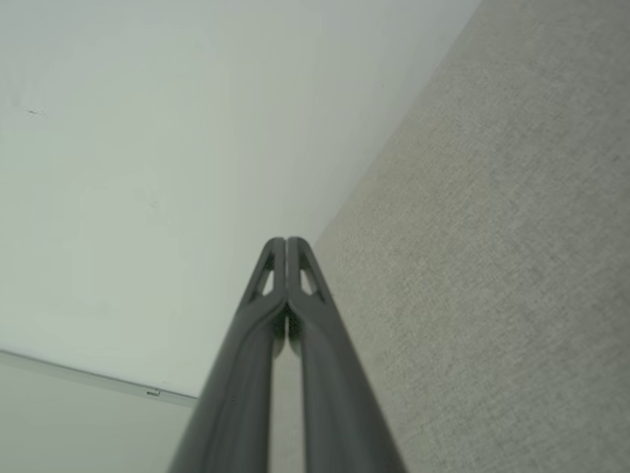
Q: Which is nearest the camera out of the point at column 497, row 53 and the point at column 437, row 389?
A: The point at column 437, row 389.
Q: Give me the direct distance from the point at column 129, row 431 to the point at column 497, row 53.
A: ~1.163 m.
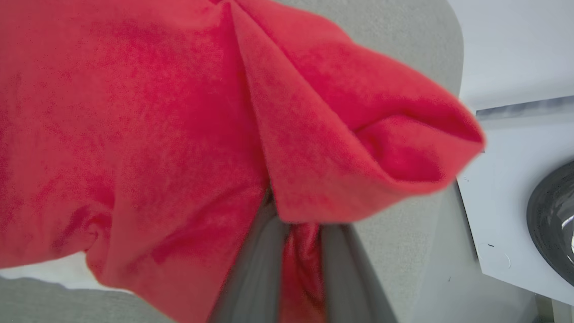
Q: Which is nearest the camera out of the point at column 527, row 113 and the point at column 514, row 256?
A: The point at column 527, row 113.
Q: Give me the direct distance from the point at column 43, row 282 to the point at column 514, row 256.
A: ~1.105 m.
